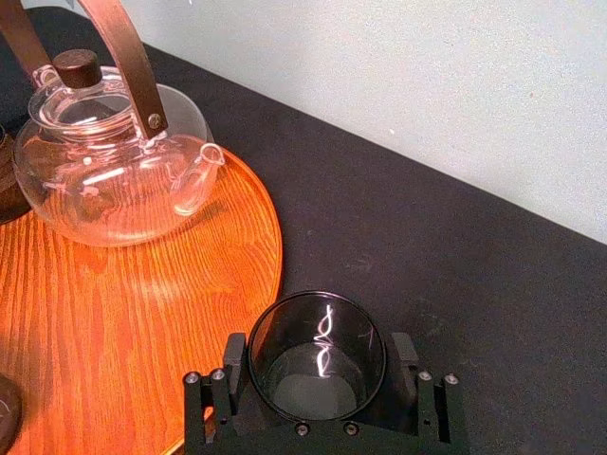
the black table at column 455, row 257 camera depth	0.280 metres
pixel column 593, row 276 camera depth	0.266 metres
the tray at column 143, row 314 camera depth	0.249 metres
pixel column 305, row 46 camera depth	0.364 metres
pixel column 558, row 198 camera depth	0.295 metres
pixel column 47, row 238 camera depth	0.296 metres
